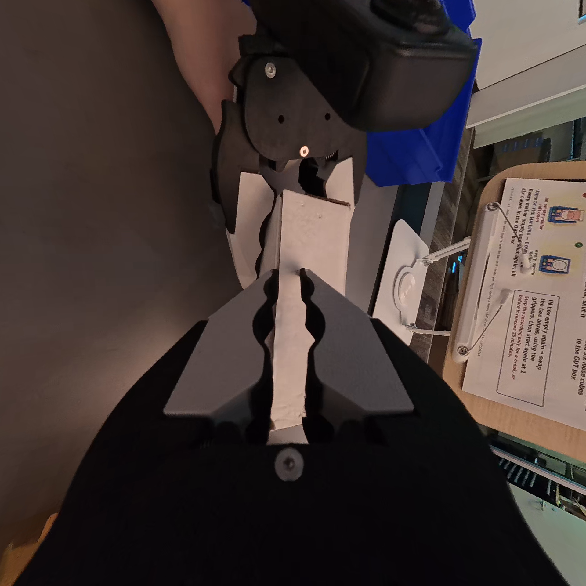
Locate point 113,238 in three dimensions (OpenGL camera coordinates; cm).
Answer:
(-13.1, 4.0, -18.0)

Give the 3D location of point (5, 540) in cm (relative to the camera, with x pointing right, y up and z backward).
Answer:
(-18.5, -15.9, -15.8)

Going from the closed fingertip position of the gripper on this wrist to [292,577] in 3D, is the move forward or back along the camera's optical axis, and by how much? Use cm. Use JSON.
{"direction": "back", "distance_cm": 11.6}

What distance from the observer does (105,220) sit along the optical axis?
0.578ft

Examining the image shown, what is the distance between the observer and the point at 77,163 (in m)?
0.164

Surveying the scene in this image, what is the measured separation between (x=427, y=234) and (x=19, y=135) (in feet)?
1.939

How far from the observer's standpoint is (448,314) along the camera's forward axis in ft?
8.319

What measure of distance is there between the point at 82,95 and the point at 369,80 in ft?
0.647

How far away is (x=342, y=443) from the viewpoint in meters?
0.056

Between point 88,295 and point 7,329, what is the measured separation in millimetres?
43

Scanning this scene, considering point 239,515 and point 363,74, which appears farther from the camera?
point 363,74

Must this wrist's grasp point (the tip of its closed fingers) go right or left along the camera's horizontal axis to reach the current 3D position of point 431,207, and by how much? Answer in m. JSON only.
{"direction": "right", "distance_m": 0.299}

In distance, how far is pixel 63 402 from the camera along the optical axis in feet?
0.559

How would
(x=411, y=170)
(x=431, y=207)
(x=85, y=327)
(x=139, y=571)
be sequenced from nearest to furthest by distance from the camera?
1. (x=139, y=571)
2. (x=85, y=327)
3. (x=411, y=170)
4. (x=431, y=207)

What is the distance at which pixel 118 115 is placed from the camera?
175 millimetres

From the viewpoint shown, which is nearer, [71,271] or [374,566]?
[374,566]

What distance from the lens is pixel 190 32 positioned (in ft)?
0.469

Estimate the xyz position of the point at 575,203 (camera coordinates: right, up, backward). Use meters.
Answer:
(0.339, 0.107, -0.295)

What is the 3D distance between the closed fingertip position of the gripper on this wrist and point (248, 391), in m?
0.094

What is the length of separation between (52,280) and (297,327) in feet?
0.537

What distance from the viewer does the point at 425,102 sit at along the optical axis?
3.13 inches

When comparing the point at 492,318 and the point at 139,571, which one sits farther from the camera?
the point at 492,318

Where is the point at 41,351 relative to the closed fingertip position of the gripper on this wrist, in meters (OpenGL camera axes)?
(-0.163, -0.051, -0.008)

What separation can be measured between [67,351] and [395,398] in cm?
21.0

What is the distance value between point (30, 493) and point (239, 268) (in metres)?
0.205

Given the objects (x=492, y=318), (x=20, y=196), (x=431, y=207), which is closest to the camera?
(x=20, y=196)

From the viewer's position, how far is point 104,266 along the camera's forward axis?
0.585 ft
